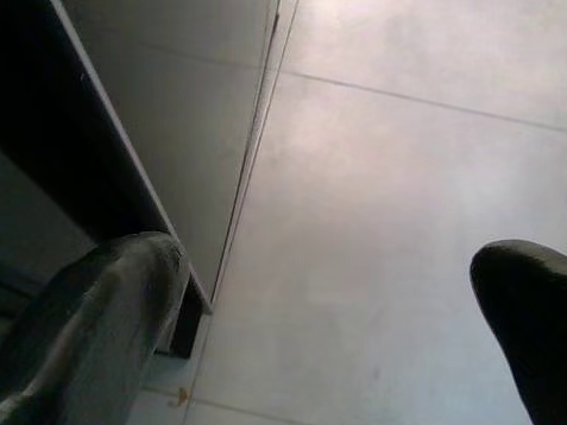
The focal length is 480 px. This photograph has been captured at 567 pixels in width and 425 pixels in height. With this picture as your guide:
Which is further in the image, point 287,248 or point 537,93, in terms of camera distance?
point 537,93

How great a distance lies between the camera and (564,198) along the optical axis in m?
0.856

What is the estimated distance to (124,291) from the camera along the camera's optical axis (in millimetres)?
77

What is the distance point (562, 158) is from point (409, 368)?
50.4cm

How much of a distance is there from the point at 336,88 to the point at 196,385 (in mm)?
574

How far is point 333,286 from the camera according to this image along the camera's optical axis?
2.495ft

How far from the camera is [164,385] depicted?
0.695m

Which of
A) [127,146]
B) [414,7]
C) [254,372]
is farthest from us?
[414,7]

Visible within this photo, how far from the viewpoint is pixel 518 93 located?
0.930 metres

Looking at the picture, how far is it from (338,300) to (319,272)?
0.177ft

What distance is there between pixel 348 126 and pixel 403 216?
196mm

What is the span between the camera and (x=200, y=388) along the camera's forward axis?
2.282 ft

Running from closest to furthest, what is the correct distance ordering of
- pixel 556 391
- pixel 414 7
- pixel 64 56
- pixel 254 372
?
1. pixel 556 391
2. pixel 64 56
3. pixel 254 372
4. pixel 414 7

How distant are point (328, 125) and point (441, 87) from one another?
24.5cm

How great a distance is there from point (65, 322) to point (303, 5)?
1.012 metres

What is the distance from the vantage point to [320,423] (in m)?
0.684

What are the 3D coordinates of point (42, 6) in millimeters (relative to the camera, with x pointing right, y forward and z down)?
(-64, 127, -55)

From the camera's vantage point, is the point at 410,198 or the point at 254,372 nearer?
the point at 254,372

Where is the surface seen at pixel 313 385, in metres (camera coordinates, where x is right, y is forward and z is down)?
(0.043, 0.703, 0.252)

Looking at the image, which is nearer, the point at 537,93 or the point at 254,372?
the point at 254,372

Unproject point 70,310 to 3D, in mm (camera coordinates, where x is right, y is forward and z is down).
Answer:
(-29, 67, 14)

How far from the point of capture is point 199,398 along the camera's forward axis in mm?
691

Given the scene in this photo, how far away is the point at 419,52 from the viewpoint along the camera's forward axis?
94.7cm
